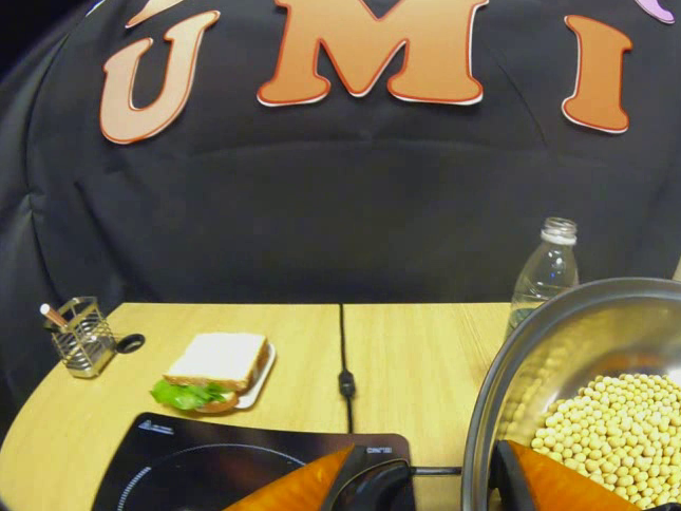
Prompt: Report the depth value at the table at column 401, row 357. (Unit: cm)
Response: 42.0 cm

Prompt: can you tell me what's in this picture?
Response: a gripper is reaching over a table with a sandwich, a black cooktop, a clear bottle, a small wire holder and a metal bowl of round beans, with a dark cloth with big letters behind it.

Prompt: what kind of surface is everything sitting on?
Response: a light wooden table

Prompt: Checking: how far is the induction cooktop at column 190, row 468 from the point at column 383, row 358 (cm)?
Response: 28.9 cm

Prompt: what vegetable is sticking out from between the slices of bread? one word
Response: lettuce

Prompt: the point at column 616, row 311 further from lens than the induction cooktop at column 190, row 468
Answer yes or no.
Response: No

